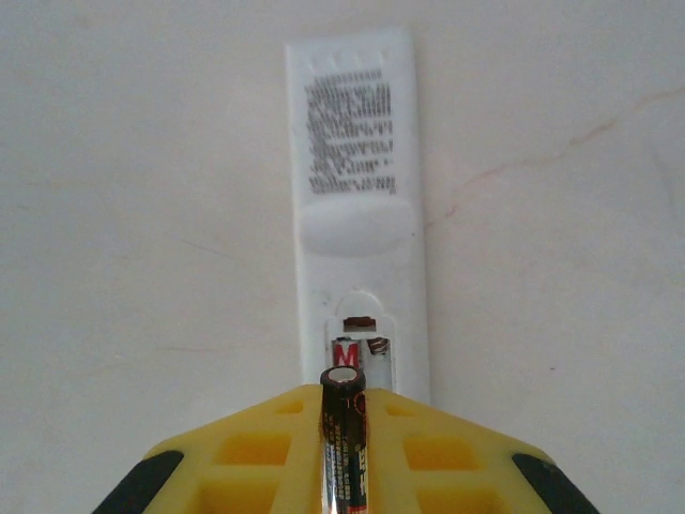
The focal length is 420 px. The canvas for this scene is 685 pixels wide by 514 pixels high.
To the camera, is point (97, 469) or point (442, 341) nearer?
point (442, 341)

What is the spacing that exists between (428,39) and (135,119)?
0.13m

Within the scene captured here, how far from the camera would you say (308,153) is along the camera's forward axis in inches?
6.09

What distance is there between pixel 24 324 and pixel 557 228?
0.783 ft

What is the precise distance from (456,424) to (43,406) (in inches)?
8.16

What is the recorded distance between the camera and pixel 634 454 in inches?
6.15

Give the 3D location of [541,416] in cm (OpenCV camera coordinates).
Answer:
(7.7, 6.1, 16.1)

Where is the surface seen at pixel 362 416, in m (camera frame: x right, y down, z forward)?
(0.005, 0.034, 0.089)

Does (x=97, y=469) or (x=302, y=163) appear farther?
(x=97, y=469)

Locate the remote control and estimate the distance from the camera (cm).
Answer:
(353, 214), 15.2 cm

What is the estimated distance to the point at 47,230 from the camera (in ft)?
0.63

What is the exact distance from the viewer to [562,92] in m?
0.16

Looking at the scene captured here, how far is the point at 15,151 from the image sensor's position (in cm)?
19.4

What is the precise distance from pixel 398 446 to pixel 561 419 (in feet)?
0.41

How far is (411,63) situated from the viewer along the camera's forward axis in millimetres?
151

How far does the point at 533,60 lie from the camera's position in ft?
0.52

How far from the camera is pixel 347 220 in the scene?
0.15 metres
